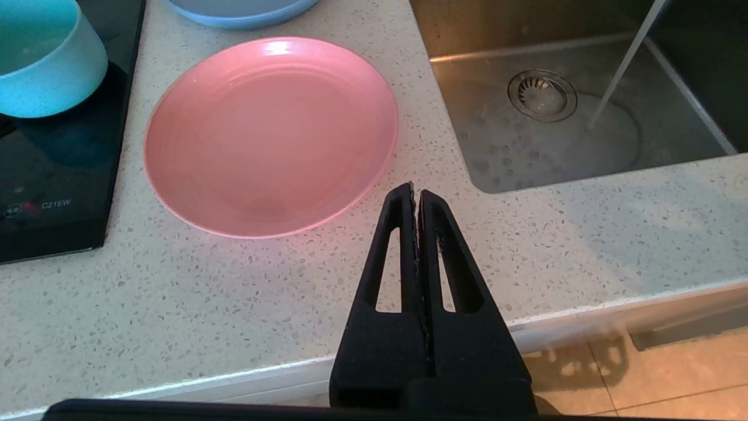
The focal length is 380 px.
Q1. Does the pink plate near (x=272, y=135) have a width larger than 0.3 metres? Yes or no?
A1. No

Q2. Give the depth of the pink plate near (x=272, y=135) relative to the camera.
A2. About 344 millimetres from the camera.

